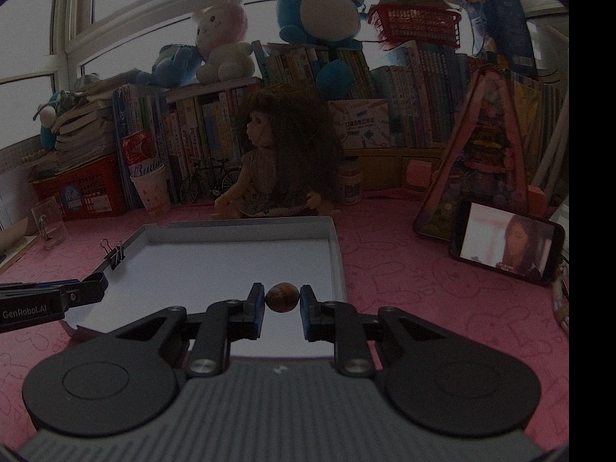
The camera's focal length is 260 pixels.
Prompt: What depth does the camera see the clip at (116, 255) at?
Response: ~31.7 centimetres

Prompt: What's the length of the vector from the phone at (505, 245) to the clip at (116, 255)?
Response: ~51.3 centimetres

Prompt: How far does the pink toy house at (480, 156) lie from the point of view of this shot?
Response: ~26.0 centimetres

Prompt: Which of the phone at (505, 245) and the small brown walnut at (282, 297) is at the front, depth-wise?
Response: the small brown walnut

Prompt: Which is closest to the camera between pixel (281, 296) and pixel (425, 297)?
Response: pixel (281, 296)

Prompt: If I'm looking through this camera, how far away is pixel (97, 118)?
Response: ~45.9 centimetres

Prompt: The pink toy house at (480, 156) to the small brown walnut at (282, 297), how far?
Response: ~31.0 centimetres

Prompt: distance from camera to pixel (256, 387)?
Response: ~4.9 centimetres

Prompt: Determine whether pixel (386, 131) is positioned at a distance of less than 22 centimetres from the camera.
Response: no

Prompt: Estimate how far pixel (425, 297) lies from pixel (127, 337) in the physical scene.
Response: ~26.7 centimetres

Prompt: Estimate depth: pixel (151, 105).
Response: ~49.3 centimetres

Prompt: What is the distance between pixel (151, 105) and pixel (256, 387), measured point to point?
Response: ~60.6 centimetres

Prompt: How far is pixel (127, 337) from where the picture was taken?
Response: ~6.8 centimetres

